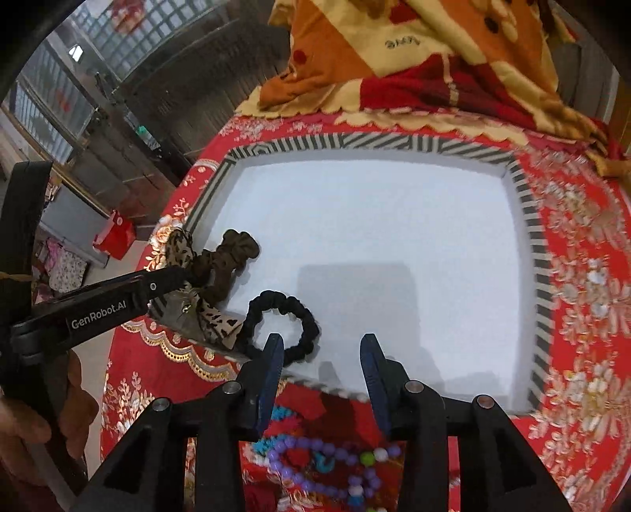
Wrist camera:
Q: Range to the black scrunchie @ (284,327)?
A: 19.1 cm
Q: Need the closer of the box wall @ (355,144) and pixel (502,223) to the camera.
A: pixel (502,223)
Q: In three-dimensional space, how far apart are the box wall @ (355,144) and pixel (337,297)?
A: 16.1 cm
